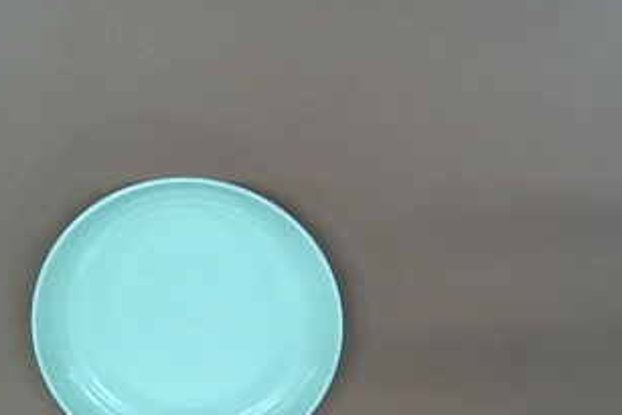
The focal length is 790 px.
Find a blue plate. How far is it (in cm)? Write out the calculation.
Pixel: (189, 326)
Endpoints: (33, 323), (341, 323)
Span in pixels = 341 − 33 = 308 px
Real span ≈ 19.6 cm
Depth = focal length × real span / span in pixels = 790 × 19.6 / 308 = 50.3 cm
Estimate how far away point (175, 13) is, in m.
0.468
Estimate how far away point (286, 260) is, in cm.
50.9
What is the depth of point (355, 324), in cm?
53.2
